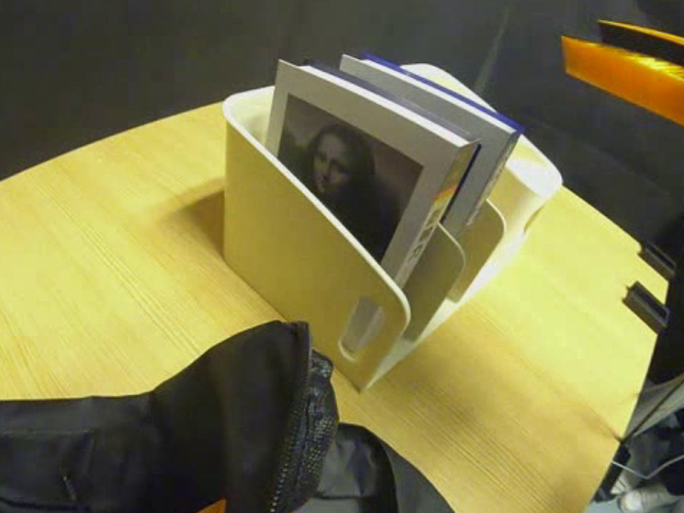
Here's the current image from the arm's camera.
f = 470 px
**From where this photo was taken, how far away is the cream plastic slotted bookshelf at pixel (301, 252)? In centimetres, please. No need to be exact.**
36 centimetres

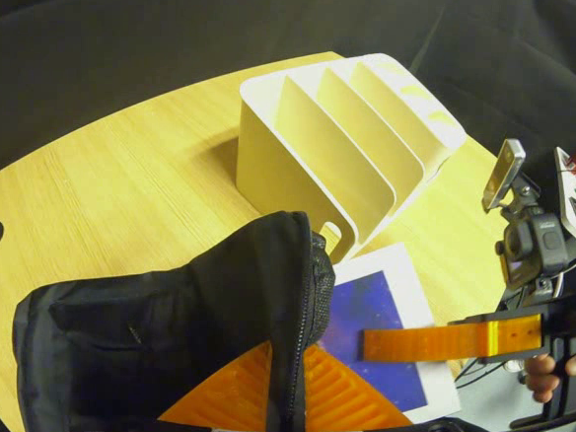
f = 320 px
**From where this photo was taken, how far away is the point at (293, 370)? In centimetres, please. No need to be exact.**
10 centimetres

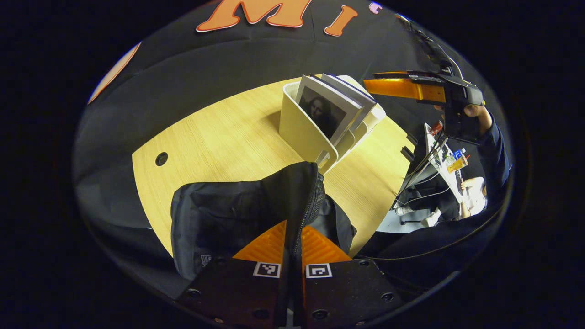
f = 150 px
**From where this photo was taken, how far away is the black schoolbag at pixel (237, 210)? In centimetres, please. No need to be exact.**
30 centimetres

